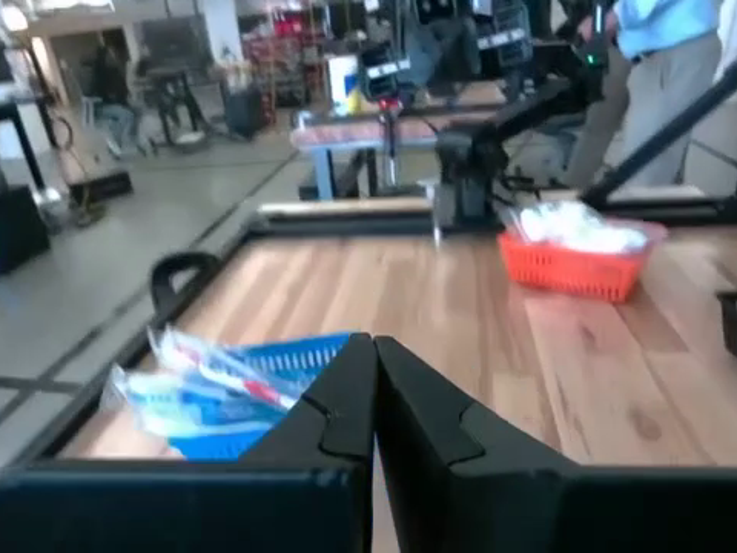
Is the surface at (484,226) less than 30 centimeters out from the lens?
Answer:
Nope.
is the surface at (235,281) closer than 40 centimeters to the camera
Answer:
Nope.
Now determine: the surface at (648,420) or the surface at (172,52), which is farther from the camera?
Answer:
The surface at (172,52).
How far is the surface at (436,418) from where the picture was taken?
Answer:
6.9 centimeters.
How far away does the surface at (286,352) sit from the point where this was shot?
Answer:
44.6 centimeters.
Quick one: depth of the surface at (31,251)?
Answer:
318.6 centimeters.
Could you tell me how far apart the surface at (235,281) and the surface at (172,52) really are?
Answer:
471.6 centimeters.
